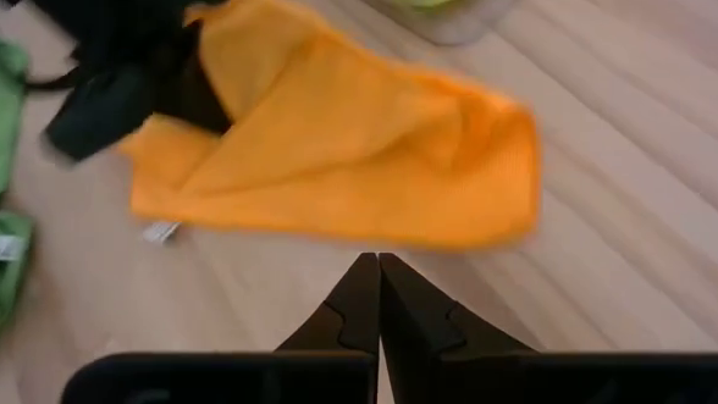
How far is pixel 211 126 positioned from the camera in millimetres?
288

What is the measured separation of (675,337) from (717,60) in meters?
0.16

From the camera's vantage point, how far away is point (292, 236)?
0.28 metres

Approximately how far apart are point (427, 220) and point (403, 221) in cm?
1.5

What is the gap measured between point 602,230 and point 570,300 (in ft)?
0.14

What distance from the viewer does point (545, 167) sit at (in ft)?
0.80

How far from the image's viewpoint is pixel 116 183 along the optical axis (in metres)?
0.33

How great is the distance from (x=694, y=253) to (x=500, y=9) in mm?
190

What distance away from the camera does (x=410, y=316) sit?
7.3 cm

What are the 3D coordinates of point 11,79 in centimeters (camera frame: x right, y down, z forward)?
(-35.0, -12.3, 38.5)

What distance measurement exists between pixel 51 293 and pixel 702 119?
1.537ft

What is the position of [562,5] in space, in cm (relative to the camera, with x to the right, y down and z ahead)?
(13.5, -13.1, 26.7)

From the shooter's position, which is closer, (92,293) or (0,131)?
(92,293)

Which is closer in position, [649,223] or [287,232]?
[649,223]

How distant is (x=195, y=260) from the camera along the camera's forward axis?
0.946ft

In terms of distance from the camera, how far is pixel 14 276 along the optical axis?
0.31 m

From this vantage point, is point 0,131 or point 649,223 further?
point 0,131

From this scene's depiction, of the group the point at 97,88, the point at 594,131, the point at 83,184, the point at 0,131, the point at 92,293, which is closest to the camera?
the point at 97,88

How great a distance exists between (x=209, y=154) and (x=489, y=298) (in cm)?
21.7

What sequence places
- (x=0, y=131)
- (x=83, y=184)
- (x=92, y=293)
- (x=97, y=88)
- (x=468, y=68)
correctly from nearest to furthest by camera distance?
(x=97, y=88)
(x=468, y=68)
(x=92, y=293)
(x=83, y=184)
(x=0, y=131)

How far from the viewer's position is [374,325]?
0.223ft

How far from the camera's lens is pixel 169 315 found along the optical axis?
28.2 cm

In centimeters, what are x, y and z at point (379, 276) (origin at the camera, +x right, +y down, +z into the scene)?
(0.4, 1.7, 9.0)
